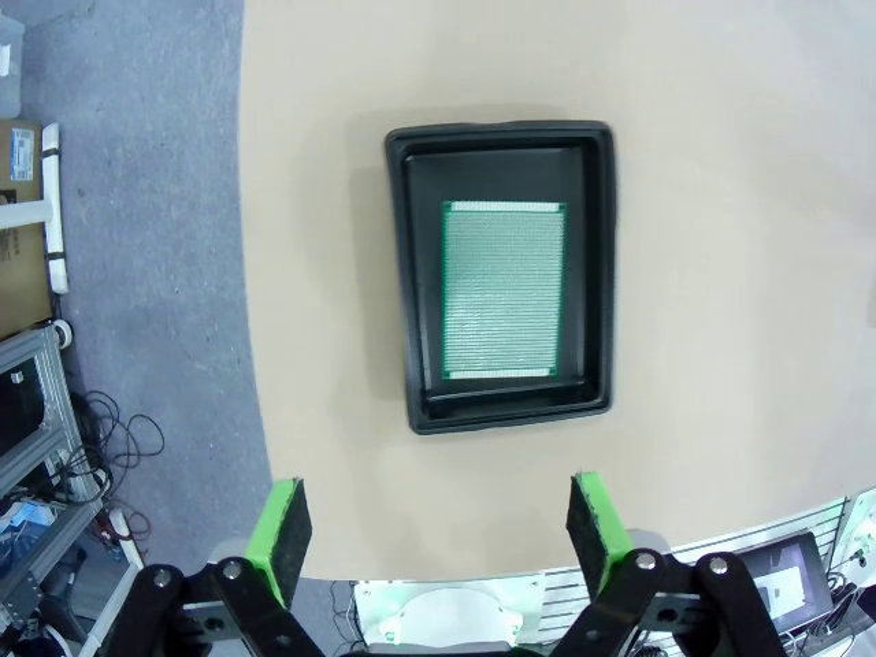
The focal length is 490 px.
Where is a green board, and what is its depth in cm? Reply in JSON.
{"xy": [503, 288], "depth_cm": 32.2}
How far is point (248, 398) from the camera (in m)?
1.26
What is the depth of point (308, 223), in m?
0.30
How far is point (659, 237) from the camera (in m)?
0.32
